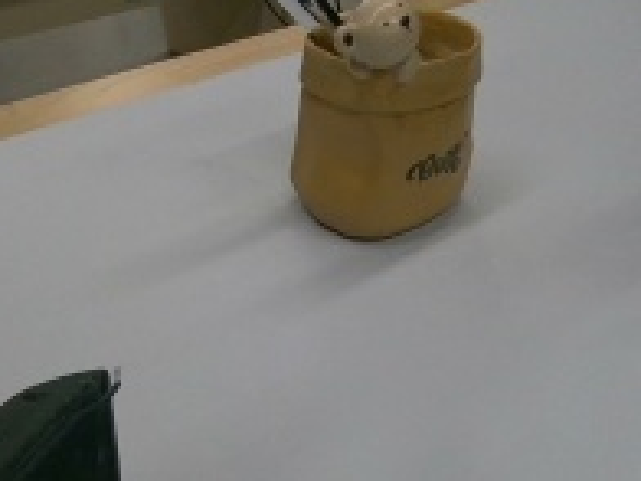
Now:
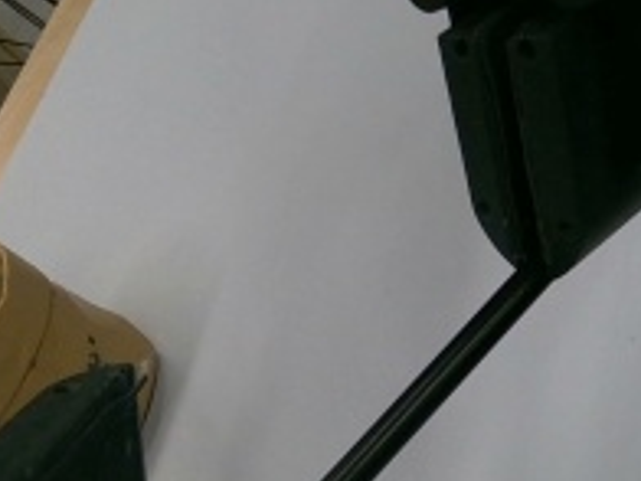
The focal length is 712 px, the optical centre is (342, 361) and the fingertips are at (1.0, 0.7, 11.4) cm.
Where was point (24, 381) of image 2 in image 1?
[432, 110]
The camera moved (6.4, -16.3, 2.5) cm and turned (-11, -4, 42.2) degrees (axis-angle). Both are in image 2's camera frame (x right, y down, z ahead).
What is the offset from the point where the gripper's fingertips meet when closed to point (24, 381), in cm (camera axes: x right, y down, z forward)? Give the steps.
In image 1: (432, 110)
Lens distortion: small
Corrected for the turn = (432, 110) rotated by (11, 4, -42.2) degrees = (226, -59)
Disparity in y = -59 - 381 = -440 px
Pixels from centre = -59 - 361 = -420 px
Depth = (focal length * move down - pixels from centre * move ahead) / disparity = (712 * (-16.3) - (-420) * 2.5) / (-440) = (-11605.6 - (-1050)) / (-440) = -10555.6 / (-440) = 24.0 cm
Right of the camera = (x - centre x) * depth / focal length = (24 - 342) * 24.0 / 712 = -10.7 cm
Down from the camera = (y - centre y) * depth / focal length = (381 - 361) * 24.0 / 712 = 0.7 cm
Offset = (right, down, depth) - fingertips = (-10.7, 0.7, 24.0) - (1.0, 0.7, 11.4) = (-11.7, 0.0, 12.6) cm
Between the fingers? no
